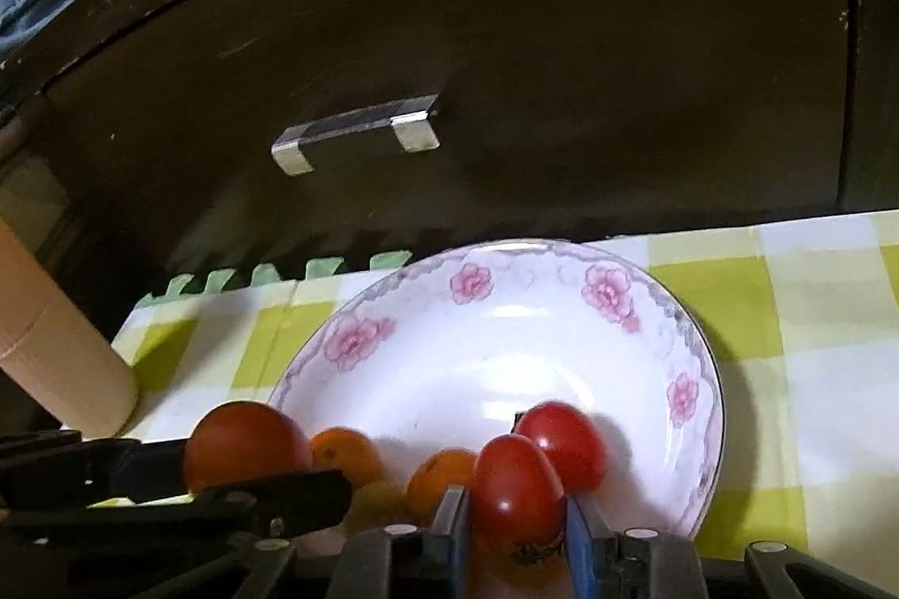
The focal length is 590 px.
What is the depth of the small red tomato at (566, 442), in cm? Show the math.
Real span ~ 3.4 cm
Opposite edges: (535, 405), (600, 482)
Apparent span = sqrt((600 - 535)**2 + (482 - 405)**2) = 101 px
Distance from the camera = focal length * real span / apparent span = 590 * 3.4 / 101 = 19.9 cm
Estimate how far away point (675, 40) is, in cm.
20.4
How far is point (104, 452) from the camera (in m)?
0.161
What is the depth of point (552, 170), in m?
0.268
